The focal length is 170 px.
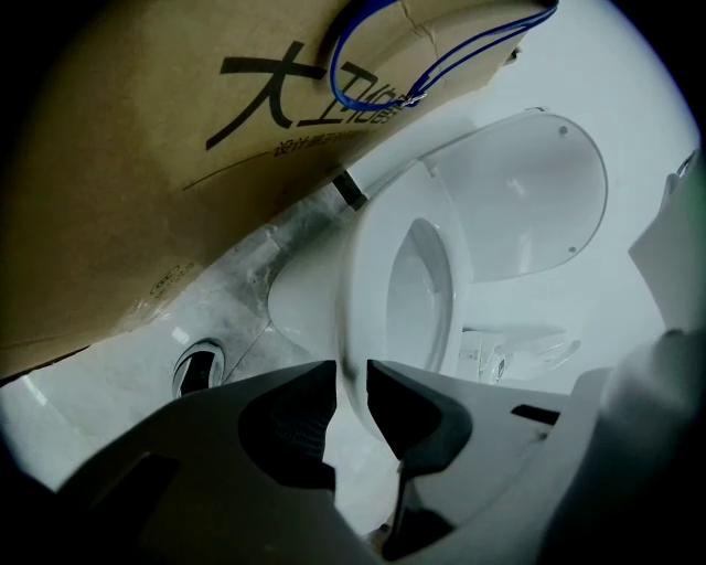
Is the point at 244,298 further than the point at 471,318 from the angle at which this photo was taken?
No

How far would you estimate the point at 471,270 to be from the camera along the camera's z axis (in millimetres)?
410

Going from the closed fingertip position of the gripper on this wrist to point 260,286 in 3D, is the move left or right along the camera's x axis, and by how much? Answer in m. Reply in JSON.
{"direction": "left", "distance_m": 0.274}

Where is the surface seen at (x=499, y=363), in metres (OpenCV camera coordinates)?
(0.777, 0.442, 0.665)

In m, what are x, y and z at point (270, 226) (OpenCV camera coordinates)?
(-0.259, -0.170, 0.487)

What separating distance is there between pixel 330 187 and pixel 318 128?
1.948 ft

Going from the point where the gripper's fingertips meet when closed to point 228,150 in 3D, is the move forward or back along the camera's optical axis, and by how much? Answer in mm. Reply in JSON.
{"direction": "back", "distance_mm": 22}

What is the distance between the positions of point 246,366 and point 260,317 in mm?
143

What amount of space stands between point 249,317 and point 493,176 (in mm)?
671

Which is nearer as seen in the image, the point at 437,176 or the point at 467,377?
the point at 437,176

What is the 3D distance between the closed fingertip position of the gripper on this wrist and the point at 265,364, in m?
0.433

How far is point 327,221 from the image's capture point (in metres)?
0.660

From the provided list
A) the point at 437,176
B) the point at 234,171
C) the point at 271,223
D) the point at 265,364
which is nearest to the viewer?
the point at 234,171

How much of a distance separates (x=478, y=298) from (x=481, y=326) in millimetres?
262

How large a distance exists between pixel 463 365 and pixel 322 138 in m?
1.071

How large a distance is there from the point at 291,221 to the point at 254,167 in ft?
1.395

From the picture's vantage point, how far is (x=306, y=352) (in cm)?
50.5

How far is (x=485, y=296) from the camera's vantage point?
726 mm

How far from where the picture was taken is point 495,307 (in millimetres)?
734

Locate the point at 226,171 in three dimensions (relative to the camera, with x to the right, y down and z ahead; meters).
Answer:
(-0.111, -0.096, 0.111)

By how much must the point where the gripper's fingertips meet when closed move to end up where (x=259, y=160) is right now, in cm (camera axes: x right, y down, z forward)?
(-10.4, -17.8, 2.8)

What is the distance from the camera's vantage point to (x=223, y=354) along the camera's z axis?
353 millimetres

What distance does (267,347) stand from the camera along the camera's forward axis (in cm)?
42.5

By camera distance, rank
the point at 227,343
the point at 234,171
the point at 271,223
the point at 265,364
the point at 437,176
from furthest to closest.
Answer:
the point at 271,223
the point at 265,364
the point at 227,343
the point at 437,176
the point at 234,171

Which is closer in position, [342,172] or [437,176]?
[437,176]

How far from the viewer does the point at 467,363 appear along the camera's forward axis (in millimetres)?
741

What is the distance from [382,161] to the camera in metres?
0.556
